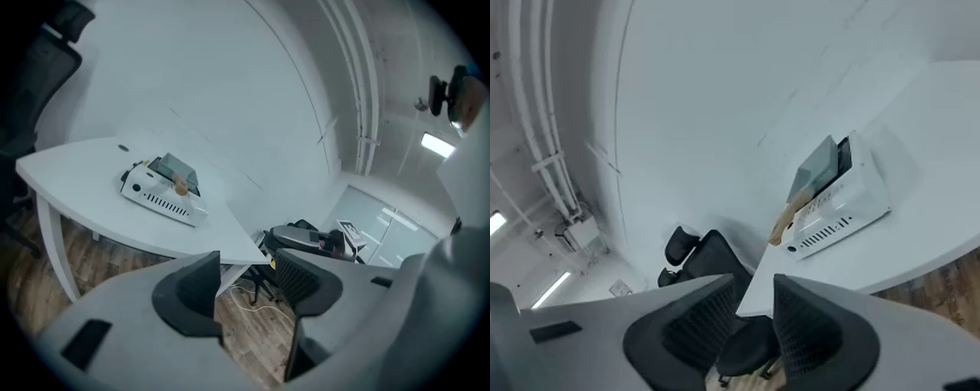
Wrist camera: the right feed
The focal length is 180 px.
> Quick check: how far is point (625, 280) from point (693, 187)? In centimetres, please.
A straight line from point (625, 280) to point (693, 187) would be 472 centimetres long.
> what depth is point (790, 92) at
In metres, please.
The distance between the lens and point (790, 92) is 0.65 metres.
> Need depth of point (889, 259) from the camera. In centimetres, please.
The camera is separated from point (889, 259) by 21 centimetres.
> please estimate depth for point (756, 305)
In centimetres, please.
The range from the camera to point (756, 305) is 49 centimetres.
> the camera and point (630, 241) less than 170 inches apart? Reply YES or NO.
YES.
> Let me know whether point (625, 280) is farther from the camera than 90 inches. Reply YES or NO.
YES.
